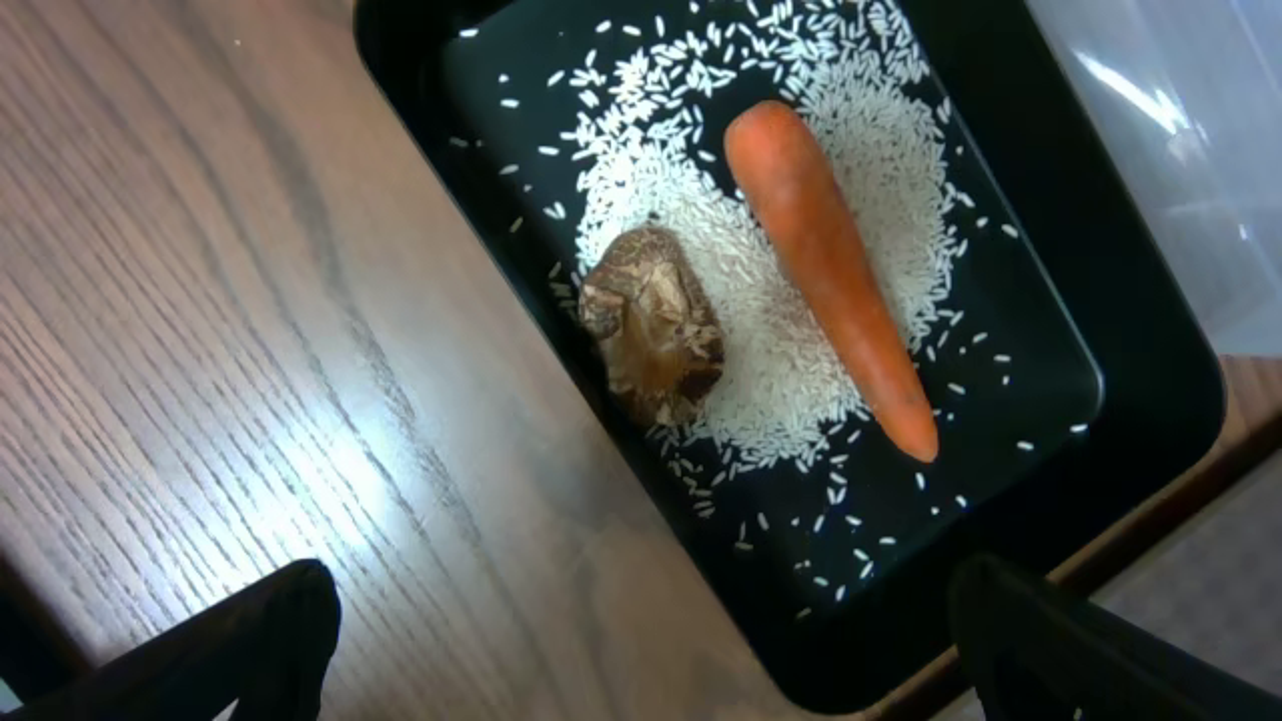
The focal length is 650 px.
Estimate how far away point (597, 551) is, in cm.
23.7
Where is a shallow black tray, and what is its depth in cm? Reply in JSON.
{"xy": [1102, 337], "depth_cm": 24.9}
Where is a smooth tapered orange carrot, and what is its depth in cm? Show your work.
Position in the image: (782, 169)
Endpoints: (748, 110), (937, 449)
Span in the image = sqrt((937 - 748)**2 + (449 - 110)**2) = 388 px
Actual span ~ 13.5 cm
Distance from the camera = focal length * actual span / span in the image = 650 * 13.5 / 388 = 22.6 cm
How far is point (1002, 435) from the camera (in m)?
0.254
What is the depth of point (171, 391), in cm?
21.5
